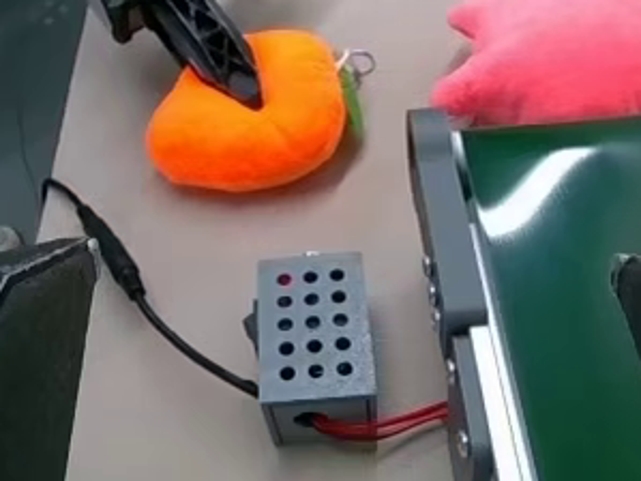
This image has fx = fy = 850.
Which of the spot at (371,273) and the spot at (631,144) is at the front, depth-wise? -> the spot at (631,144)
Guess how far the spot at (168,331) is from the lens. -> 13 in
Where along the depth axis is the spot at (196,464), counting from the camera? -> 12 in
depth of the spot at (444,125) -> 12 in
